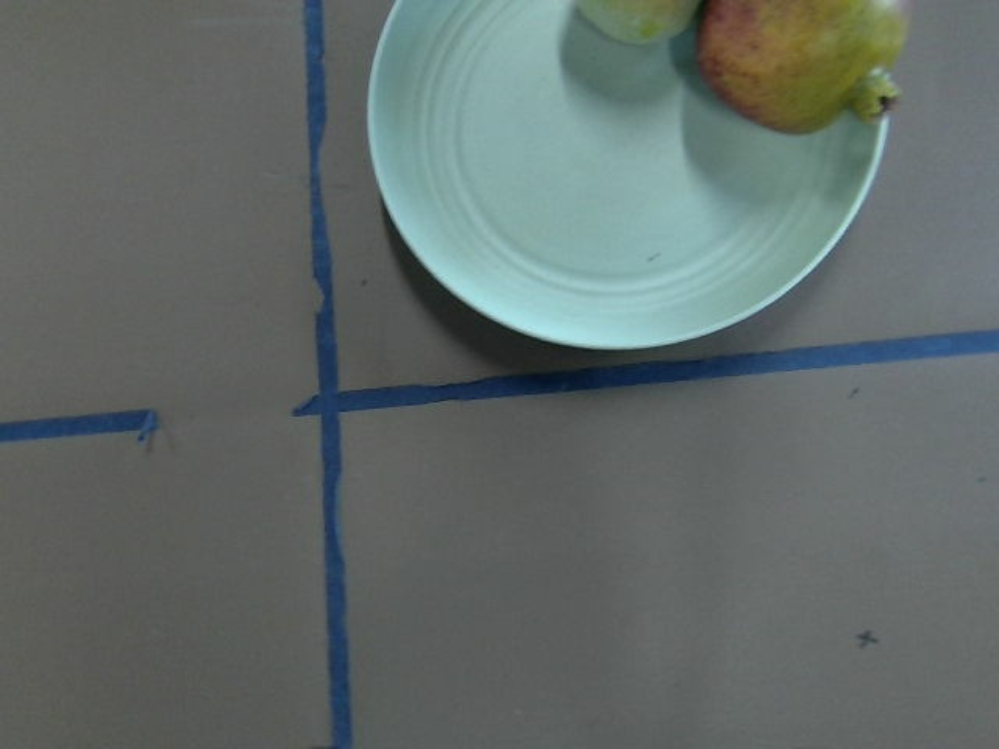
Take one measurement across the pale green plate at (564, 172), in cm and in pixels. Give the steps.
Actual size ≈ 21.3 cm
Edge pixels: (368, 118), (832, 245)
Size in pixels = √((832 − 368)² + (245 − 118)²) = 481 px
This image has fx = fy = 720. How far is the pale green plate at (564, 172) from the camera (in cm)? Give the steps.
Depth = focal length × actual size / size in pixels = 720 × 21.3 / 481 = 31.9 cm
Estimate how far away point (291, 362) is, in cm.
35.9
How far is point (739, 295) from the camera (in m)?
0.312
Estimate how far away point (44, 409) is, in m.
0.372
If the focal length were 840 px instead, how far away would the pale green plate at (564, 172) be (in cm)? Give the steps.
Depth = focal length × actual size / size in pixels = 840 × 21.3 / 481 = 37.2 cm
